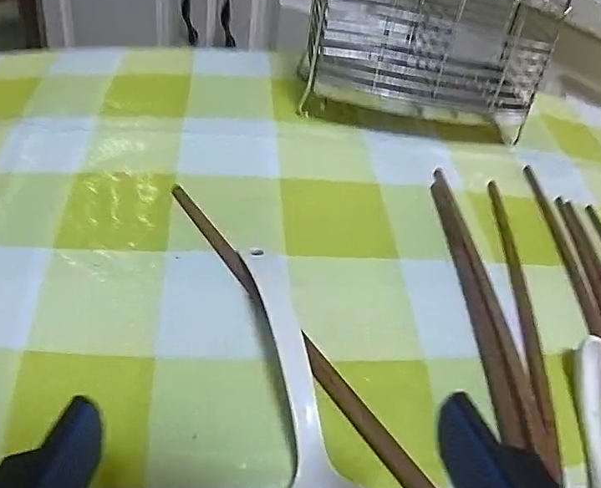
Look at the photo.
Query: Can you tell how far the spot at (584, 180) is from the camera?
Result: 13.3in
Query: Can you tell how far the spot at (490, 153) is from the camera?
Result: 13.2in
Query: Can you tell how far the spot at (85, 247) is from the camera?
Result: 9.0in
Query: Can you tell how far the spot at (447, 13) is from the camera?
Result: 10.6in
